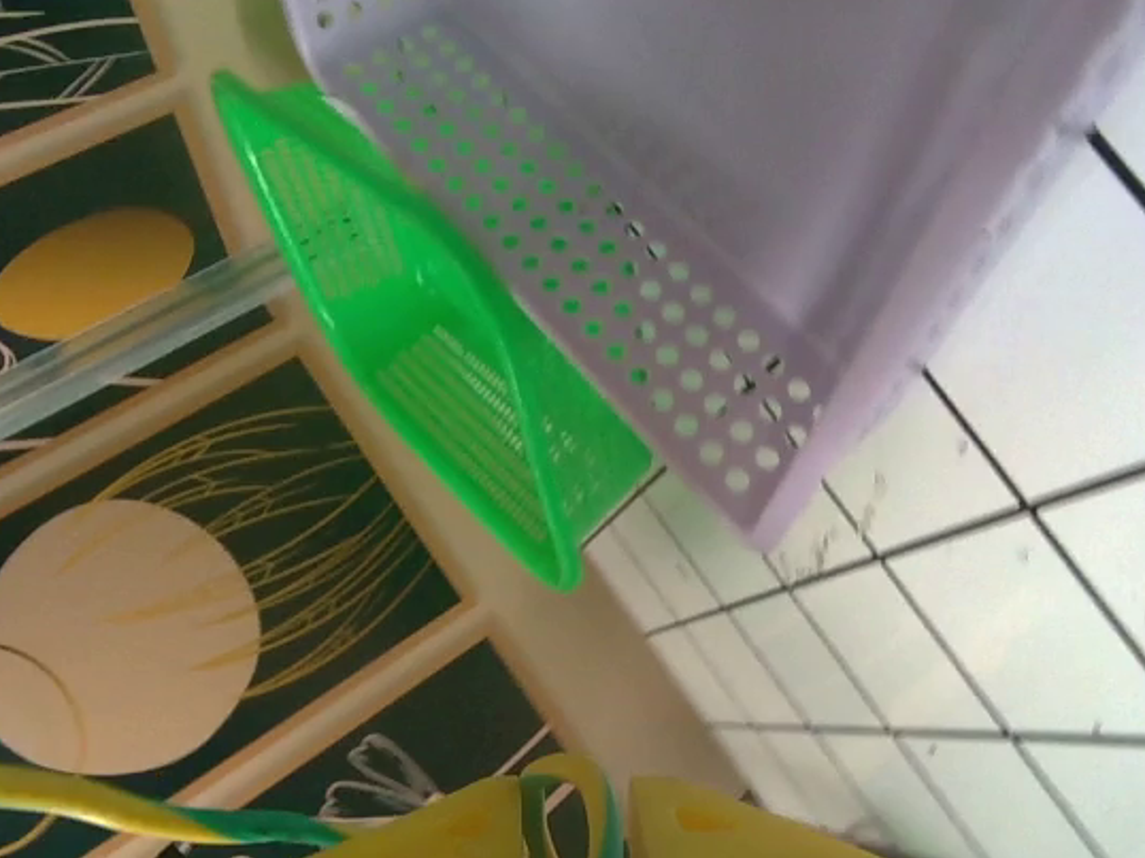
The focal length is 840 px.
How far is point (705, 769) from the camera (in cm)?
84.4
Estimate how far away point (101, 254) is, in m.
0.724
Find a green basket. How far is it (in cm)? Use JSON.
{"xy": [420, 318], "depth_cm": 70.7}
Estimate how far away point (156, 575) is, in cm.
79.9
